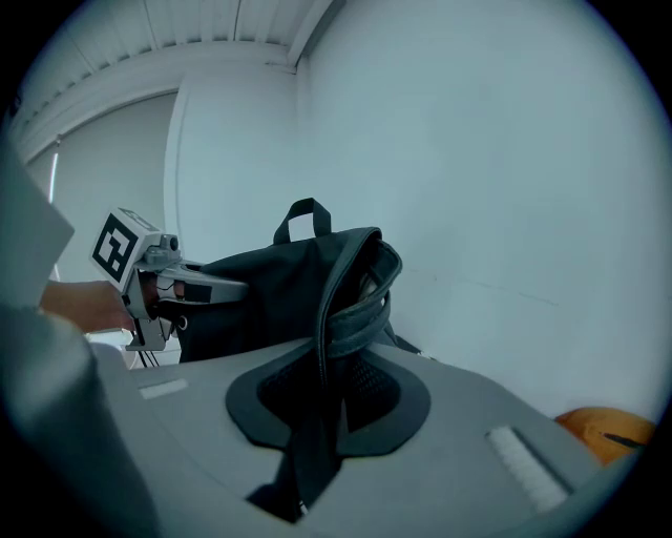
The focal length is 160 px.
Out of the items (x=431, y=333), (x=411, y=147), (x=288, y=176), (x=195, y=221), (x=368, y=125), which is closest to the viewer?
(x=411, y=147)

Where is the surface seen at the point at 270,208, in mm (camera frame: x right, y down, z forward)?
(-510, -439, 1141)

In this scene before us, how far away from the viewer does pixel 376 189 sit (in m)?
0.610

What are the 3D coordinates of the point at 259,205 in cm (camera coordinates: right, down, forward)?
(-58.1, -45.5, 110.1)

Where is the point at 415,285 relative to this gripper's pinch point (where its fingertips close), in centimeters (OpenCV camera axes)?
(29.0, 1.9, 42.6)

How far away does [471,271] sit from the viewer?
357 millimetres

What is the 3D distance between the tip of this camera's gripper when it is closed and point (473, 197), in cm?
47.9

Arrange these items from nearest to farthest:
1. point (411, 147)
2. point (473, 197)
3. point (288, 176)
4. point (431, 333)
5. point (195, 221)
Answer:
1. point (473, 197)
2. point (411, 147)
3. point (431, 333)
4. point (195, 221)
5. point (288, 176)

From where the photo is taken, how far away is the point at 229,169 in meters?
0.942

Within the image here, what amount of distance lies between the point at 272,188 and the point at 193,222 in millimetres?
642

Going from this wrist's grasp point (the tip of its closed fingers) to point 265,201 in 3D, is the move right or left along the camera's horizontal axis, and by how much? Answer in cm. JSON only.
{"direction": "left", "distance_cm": 53.8}

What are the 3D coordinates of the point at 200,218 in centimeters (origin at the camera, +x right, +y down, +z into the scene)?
(-98.1, -34.0, 91.3)

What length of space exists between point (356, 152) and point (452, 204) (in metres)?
0.516

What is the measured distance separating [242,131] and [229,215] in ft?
2.254

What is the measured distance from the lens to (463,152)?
303 mm

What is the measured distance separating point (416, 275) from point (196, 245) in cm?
137.1

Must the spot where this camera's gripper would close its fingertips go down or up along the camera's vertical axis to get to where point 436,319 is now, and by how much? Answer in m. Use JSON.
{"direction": "down", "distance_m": 0.132}

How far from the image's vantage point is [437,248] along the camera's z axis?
1.447 ft

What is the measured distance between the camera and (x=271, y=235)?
1.181m

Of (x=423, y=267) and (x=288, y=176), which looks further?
(x=288, y=176)

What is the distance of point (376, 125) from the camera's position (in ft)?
1.714

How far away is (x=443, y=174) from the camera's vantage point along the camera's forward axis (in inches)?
14.63

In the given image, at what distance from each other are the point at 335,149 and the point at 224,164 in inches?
33.01

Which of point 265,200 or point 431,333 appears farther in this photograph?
point 265,200

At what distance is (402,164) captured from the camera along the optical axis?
479mm

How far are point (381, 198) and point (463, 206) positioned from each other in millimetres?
318
